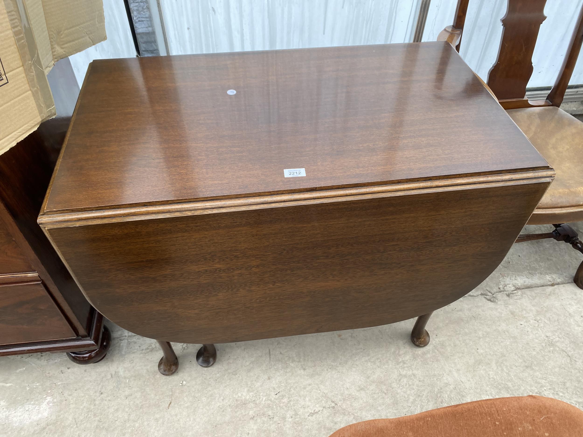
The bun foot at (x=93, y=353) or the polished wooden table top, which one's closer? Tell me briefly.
Closer: the polished wooden table top
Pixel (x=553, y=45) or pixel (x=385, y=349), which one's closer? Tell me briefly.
Closer: pixel (x=385, y=349)
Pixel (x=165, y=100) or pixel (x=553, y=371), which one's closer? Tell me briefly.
Closer: pixel (x=165, y=100)
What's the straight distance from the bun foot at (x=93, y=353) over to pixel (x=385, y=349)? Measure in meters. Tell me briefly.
The distance is about 0.69 meters.
